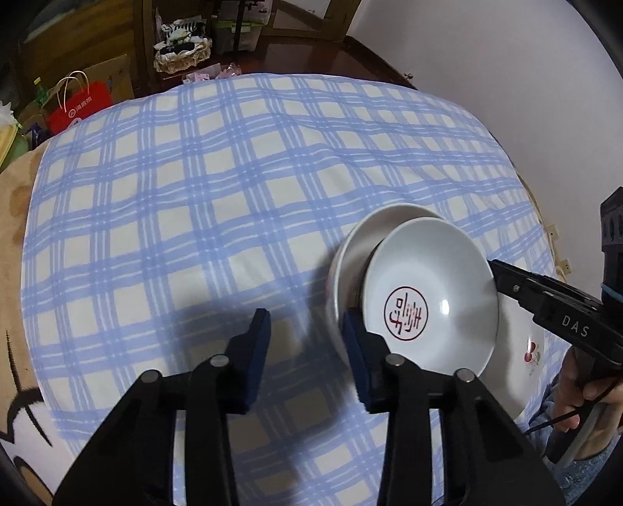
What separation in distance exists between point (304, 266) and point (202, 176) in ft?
0.406

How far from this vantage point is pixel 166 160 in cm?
19.3

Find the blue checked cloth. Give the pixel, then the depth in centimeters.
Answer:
(195, 195), 18.9 centimeters

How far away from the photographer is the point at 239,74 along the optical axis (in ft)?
2.465

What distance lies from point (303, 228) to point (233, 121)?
143 millimetres

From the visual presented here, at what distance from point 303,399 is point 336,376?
0.029 m

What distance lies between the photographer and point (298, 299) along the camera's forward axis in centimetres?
17.3

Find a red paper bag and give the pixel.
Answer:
[78,105]

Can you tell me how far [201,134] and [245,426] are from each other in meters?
0.266

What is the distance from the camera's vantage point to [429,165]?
0.274 m

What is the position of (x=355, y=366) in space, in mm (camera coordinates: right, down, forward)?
(19, 45, 86)

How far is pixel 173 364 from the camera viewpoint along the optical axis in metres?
0.136

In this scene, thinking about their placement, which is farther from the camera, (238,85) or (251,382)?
(238,85)

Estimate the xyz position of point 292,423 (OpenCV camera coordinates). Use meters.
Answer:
(-0.012, 0.122, 0.142)

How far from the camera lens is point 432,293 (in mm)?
168

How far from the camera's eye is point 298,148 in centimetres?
22.0

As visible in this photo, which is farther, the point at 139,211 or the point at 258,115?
the point at 258,115

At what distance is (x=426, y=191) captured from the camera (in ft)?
0.805
